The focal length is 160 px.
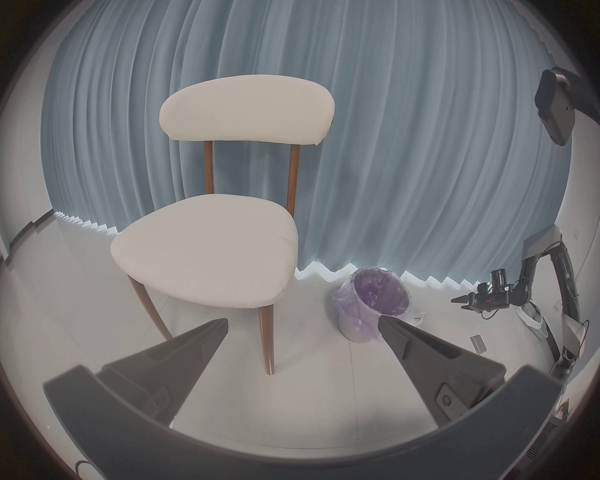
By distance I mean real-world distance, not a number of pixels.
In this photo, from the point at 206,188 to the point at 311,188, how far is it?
0.41 m

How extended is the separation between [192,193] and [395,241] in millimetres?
1017

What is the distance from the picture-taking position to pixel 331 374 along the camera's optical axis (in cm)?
50.4

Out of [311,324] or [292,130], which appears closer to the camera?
[292,130]

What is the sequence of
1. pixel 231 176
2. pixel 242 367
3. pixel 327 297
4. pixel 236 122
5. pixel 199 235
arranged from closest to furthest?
1. pixel 199 235
2. pixel 236 122
3. pixel 242 367
4. pixel 231 176
5. pixel 327 297

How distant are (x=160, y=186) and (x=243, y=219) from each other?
65.3 cm

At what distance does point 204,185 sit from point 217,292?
0.61 metres

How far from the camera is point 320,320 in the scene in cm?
69.9

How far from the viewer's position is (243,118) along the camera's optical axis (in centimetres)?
36.5

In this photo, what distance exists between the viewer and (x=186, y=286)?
197mm

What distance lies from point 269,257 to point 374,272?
50.9 centimetres

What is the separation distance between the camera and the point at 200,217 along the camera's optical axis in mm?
359

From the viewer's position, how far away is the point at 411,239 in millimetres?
831

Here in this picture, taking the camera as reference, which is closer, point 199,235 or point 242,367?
point 199,235

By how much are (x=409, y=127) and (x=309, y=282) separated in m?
0.88

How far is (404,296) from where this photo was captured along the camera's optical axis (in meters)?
0.54

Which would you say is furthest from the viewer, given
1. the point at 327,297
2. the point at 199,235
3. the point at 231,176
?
the point at 327,297

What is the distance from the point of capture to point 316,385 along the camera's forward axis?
18.43 inches

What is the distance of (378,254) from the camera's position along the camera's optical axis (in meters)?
0.86

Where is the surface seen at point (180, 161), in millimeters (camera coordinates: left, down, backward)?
(496, -328, -539)

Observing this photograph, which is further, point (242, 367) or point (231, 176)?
point (231, 176)

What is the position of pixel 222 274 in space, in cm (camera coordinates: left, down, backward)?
(11.7, 5.1, -23.0)

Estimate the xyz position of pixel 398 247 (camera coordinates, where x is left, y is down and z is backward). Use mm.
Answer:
(-570, 37, -853)
